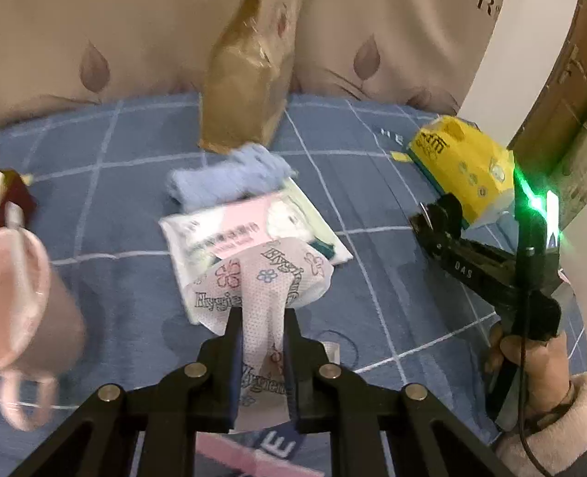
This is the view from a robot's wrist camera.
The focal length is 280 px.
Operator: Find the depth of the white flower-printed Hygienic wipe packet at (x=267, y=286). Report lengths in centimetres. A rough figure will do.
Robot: Estimated at 12 centimetres.
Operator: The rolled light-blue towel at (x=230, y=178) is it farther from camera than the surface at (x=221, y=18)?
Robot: No.
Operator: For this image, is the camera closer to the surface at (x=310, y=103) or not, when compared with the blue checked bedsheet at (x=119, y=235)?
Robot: No.
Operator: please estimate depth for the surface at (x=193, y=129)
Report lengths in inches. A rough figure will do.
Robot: Roughly 13 inches from the viewpoint.
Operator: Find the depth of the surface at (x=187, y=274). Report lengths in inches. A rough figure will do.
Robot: Somewhere near 8 inches.
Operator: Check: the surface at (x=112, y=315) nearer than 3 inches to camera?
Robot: No.
